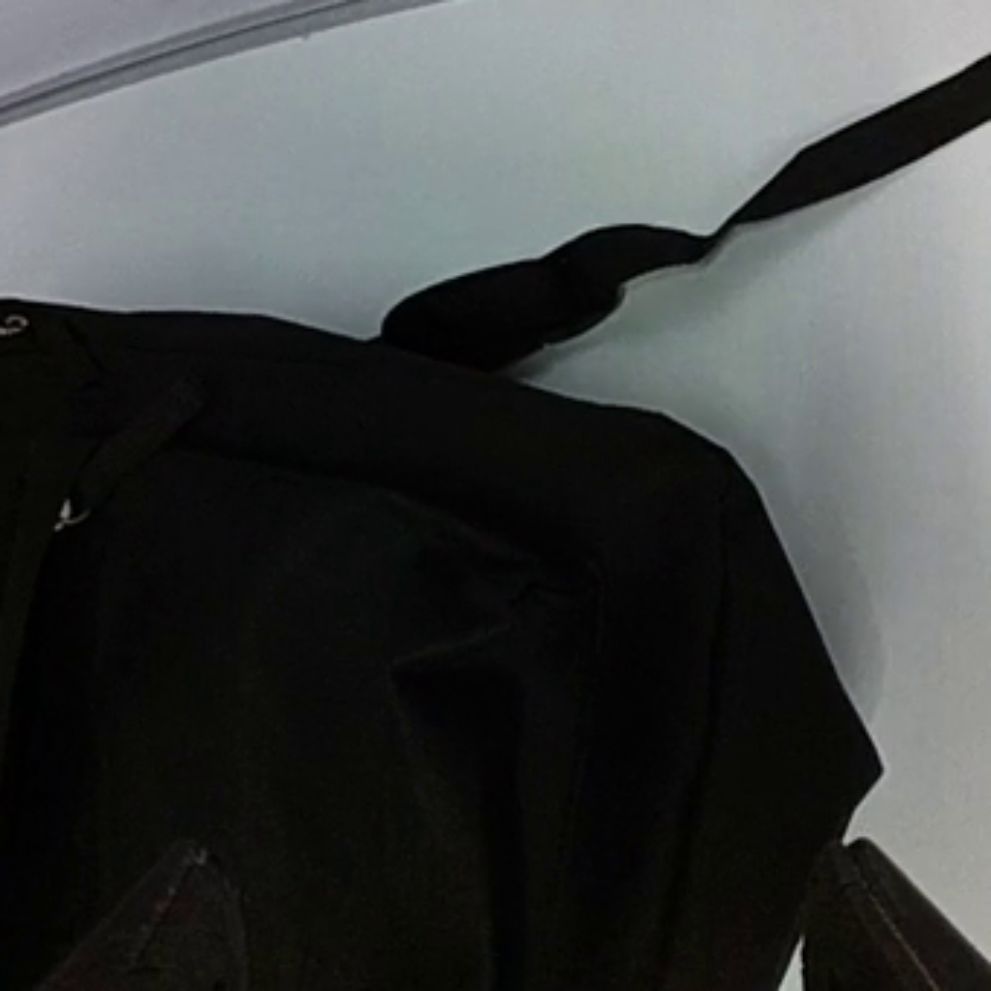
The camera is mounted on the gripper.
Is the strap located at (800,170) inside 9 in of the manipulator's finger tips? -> no
